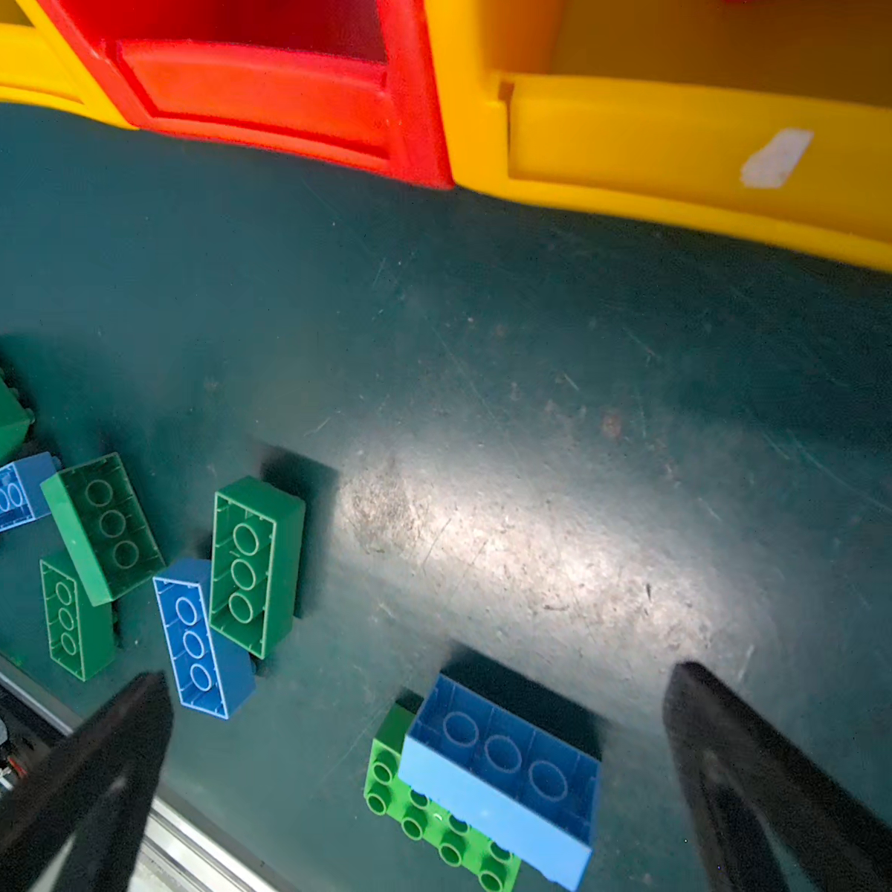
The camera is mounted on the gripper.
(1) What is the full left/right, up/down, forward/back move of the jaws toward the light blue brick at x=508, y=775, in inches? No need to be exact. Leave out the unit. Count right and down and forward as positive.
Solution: +2, +3, +1
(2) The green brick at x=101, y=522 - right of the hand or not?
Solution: no
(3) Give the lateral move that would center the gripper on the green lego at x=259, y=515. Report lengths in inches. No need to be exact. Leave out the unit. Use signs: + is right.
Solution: -2
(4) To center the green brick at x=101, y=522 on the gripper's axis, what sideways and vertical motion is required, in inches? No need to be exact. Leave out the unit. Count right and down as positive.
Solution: -6, +3
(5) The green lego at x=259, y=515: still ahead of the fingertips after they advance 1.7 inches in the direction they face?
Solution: yes
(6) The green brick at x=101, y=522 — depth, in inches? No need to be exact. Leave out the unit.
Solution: 10
